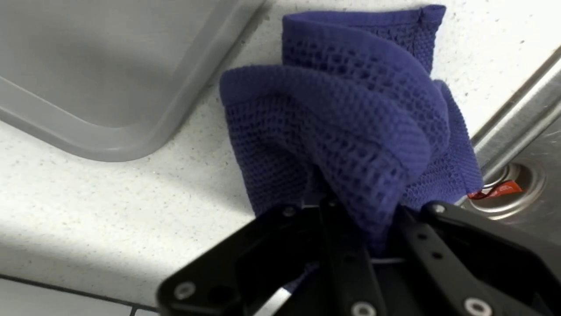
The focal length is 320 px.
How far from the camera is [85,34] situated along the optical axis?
0.644 ft

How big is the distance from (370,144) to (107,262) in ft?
1.044

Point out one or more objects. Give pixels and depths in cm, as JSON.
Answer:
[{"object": "purple-blue cloth", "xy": [350, 118], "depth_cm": 11.6}]

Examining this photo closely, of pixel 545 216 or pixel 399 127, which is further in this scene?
pixel 545 216

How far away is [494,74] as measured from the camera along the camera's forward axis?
8.66 inches

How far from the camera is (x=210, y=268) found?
9.1cm

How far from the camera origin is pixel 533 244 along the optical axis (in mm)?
98

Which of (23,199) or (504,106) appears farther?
(23,199)

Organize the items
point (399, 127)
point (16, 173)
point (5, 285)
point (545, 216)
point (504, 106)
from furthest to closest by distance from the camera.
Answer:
point (545, 216)
point (5, 285)
point (16, 173)
point (504, 106)
point (399, 127)

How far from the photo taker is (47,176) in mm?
260

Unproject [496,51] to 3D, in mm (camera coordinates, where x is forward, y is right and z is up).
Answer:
(211, 141, 68)

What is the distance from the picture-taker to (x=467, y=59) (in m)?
0.214

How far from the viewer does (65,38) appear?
19.7cm

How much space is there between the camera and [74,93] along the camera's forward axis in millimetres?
218

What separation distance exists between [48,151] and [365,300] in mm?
268

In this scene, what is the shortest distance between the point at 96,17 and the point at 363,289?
0.208m

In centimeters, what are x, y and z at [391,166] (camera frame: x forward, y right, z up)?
(11.2, 3.8, -0.4)

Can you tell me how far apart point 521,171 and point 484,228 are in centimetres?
43.3
